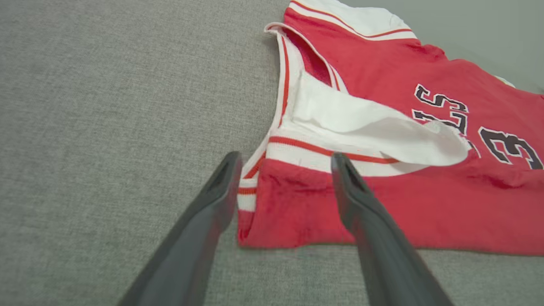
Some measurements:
- the white sleeve at (372, 125) to point (239, 32) straight line: 13.9 cm
- extra camera distance the white sleeve at (372, 125) compared to point (35, 137): 3.6 cm
- spatial distance point (35, 137) to point (192, 300): 12.1 cm
- camera-to-point (398, 174) distance: 15.2 cm
- point (62, 40) ↔ point (205, 123) distance: 11.2 cm
- 3D dist point (134, 89) to point (398, 174): 17.4 cm
- point (134, 89) compared to point (239, 32), nearer: Point (134, 89)
- measured depth of point (205, 123): 14.6 cm
